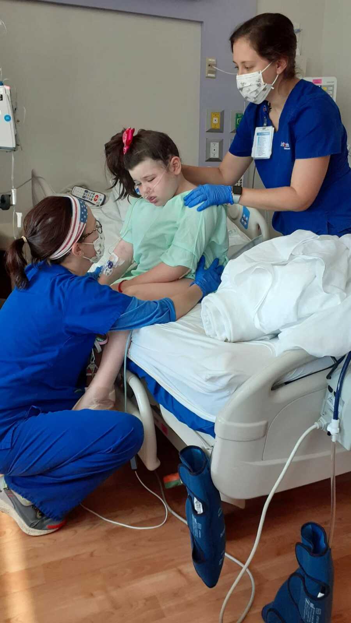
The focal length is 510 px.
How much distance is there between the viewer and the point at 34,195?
9.14 feet

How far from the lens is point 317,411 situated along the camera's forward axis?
4.41 feet

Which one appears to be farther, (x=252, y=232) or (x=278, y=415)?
(x=252, y=232)

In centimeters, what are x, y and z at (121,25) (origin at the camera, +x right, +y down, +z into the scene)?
(-31, -162, 287)

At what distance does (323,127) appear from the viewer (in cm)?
173

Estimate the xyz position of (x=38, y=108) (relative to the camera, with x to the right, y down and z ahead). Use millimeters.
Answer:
(-759, -1123, 2814)

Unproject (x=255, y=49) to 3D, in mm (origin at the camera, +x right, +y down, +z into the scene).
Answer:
(272, -891, 1731)

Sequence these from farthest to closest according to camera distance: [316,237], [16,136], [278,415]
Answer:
[16,136] → [316,237] → [278,415]

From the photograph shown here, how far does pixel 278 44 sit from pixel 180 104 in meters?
1.50

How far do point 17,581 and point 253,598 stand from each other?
2.08 feet

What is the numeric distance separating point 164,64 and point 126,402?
221 centimetres

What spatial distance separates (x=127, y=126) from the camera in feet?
10.0

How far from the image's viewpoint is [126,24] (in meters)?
2.88

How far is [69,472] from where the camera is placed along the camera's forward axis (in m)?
1.51

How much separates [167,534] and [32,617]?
1.46 feet

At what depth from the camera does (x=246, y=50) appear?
5.74 feet

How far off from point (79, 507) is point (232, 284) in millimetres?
901

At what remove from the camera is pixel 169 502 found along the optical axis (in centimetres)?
170

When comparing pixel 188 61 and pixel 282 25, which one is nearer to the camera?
pixel 282 25

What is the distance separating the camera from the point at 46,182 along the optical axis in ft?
9.04

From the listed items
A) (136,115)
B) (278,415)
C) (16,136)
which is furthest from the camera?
(136,115)

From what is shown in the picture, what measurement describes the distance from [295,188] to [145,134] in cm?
55

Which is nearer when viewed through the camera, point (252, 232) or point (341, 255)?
point (341, 255)
